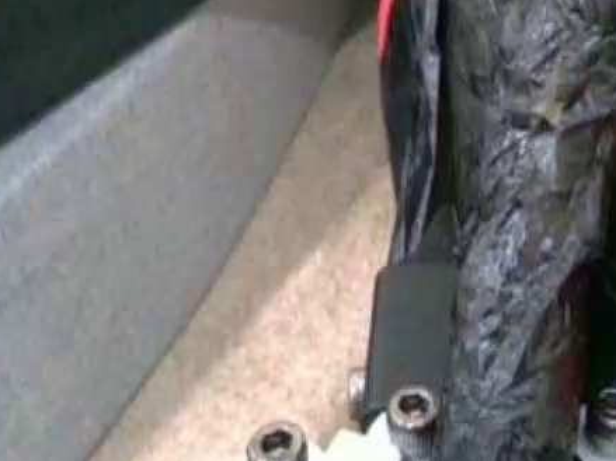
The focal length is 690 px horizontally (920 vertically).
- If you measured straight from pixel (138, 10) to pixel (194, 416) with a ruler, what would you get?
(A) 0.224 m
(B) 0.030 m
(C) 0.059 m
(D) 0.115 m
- (A) 0.224 m
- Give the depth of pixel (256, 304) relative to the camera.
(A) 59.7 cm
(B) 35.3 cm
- (A) 59.7 cm
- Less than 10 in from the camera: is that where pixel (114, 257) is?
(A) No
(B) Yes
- (A) No
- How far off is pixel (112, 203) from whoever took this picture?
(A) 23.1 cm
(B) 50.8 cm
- (B) 50.8 cm
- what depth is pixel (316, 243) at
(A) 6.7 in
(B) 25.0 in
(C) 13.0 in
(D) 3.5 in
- (B) 25.0 in
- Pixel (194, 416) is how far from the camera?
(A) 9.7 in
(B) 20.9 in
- (B) 20.9 in
